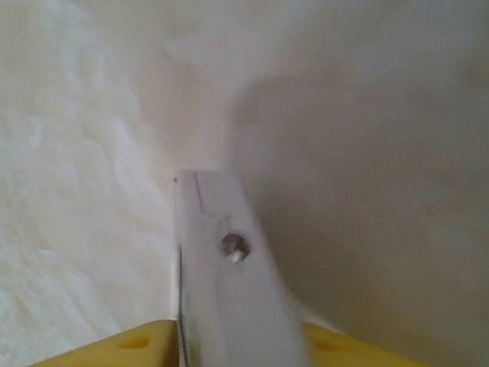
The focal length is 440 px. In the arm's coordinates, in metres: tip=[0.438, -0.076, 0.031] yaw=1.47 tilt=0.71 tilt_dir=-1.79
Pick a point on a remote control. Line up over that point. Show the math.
Remote control: pixel (226, 267)
Going straight down, the gripper lands at: (283, 301)
Error right in the picture ≈ 0.008 m (measured parallel to the ground, though from here the point appears left of the landing spot)
Error up in the picture ≈ 0.028 m
Picture right, in the arm's axes = (cos(yaw), sin(yaw)) = (cos(1.47), sin(1.47)) = (0.101, 0.995)
Picture up, in the arm's axes = (-sin(yaw), cos(yaw)) = (-0.995, 0.101)
Move = error right × picture right + error up × picture up = 0.008 × (0.101, 0.995) + 0.028 × (-0.995, 0.101) = (-0.027, 0.011) m
Goal = tip + move = (0.438, -0.076) + (-0.027, 0.011) = (0.411, -0.065) m
Length of the move = √((-0.027)² + 0.011²) = 0.029 m
Lined up already (within 0.02 m)? 0.029 ≥ 0.02, so no
